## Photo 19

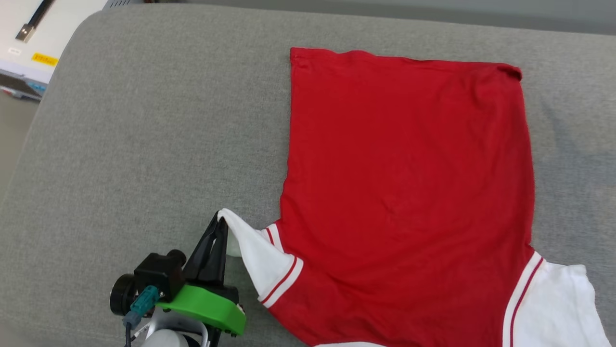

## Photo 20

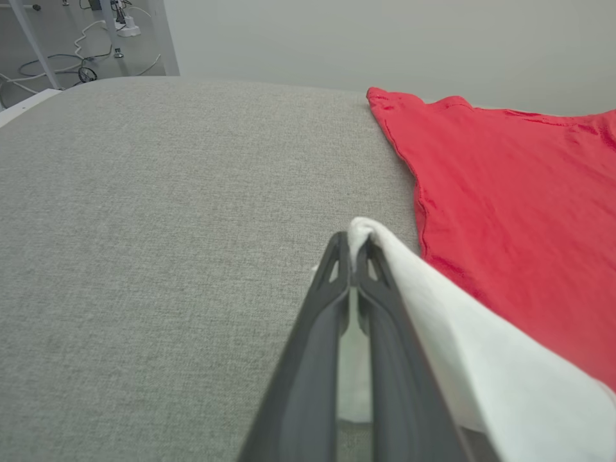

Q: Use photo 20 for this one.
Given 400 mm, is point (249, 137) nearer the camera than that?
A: Yes.
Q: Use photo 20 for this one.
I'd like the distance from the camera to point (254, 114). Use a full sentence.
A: From the look of it, point (254, 114) is 311 mm from the camera.
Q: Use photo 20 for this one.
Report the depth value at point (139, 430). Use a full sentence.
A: Measured from the camera, point (139, 430) is 141 mm away.
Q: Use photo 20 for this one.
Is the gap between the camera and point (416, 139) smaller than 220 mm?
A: No.
